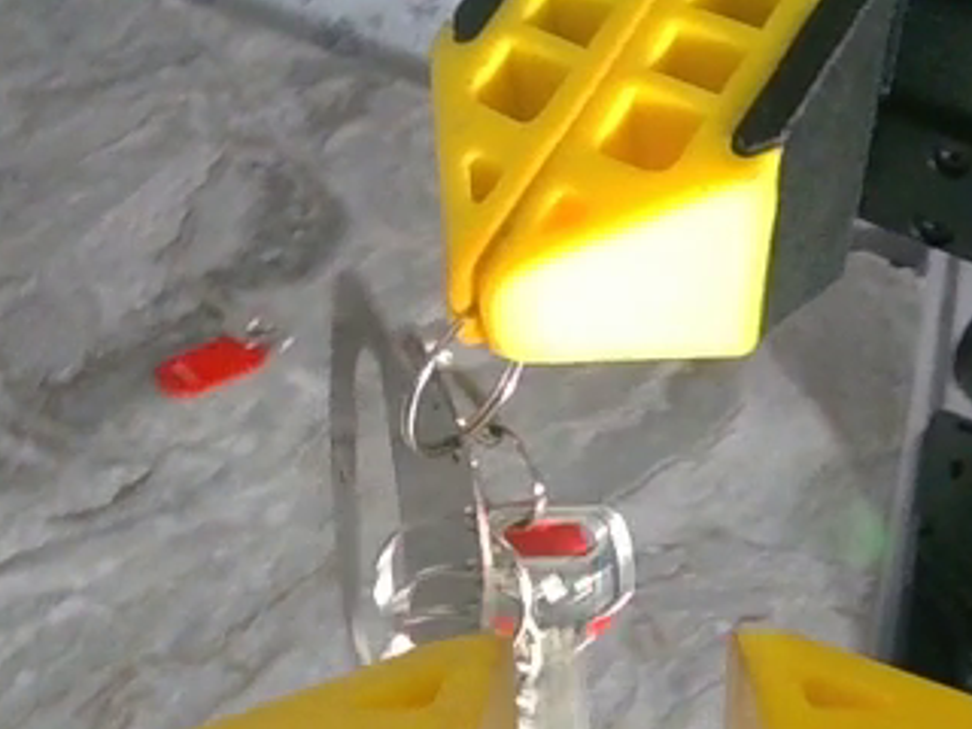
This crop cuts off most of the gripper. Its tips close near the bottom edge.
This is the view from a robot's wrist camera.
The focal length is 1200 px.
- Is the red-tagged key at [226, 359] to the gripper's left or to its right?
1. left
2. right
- 1
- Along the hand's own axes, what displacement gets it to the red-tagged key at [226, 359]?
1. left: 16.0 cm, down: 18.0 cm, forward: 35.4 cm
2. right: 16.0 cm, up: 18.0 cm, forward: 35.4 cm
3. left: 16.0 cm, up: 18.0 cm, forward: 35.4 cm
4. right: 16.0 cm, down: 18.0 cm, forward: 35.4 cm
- 1
